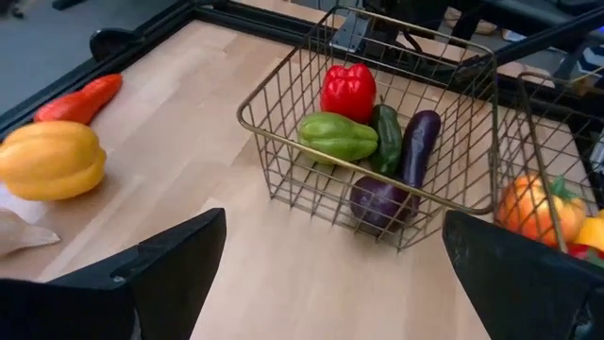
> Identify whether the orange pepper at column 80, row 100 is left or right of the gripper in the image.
left
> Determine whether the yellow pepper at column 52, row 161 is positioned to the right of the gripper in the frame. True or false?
false
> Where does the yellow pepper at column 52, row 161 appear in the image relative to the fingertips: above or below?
above
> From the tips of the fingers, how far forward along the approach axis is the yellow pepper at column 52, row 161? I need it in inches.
6.7 in
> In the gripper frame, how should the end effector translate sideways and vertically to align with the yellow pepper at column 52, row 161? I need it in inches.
left: 9.6 in and down: 1.2 in
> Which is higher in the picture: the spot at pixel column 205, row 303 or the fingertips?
the fingertips
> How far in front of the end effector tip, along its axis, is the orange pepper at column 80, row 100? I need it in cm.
28.8 cm
